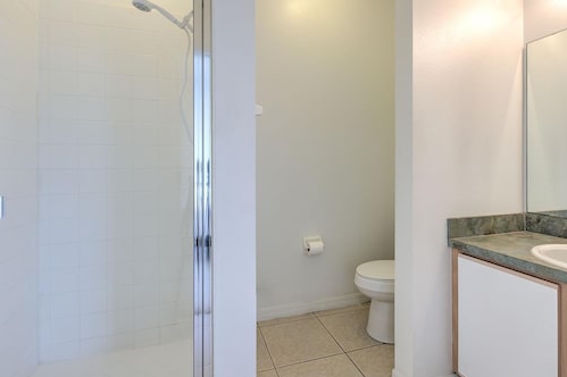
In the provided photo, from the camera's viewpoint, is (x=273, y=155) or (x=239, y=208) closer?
(x=239, y=208)

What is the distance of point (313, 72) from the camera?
2.39 metres

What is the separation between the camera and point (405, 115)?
5.01ft

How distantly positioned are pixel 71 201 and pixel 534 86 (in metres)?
2.58

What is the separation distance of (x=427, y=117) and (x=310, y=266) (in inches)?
57.4

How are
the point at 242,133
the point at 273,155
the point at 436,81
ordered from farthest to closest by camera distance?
1. the point at 273,155
2. the point at 436,81
3. the point at 242,133

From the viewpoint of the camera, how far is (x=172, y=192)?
1.69 m

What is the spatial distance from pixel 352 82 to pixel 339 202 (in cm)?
98

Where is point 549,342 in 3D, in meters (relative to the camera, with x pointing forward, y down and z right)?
(1.19, 0.57, 0.98)

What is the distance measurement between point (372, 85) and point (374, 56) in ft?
0.80

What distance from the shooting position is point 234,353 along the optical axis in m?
1.30

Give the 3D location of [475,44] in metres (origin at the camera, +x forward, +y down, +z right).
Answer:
(1.57, -0.74, 0.99)

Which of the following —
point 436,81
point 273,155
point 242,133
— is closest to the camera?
point 242,133

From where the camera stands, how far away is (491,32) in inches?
62.9

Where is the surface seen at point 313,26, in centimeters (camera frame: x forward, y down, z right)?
(235, -124, 23)

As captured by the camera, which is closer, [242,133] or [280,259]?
[242,133]

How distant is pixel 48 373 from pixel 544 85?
2.96 metres

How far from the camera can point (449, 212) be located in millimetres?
1586

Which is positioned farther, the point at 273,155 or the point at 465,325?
the point at 273,155

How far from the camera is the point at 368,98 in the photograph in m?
2.56

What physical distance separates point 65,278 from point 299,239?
1.48 m

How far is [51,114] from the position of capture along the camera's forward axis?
1690 mm

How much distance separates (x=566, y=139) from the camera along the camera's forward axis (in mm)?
1564
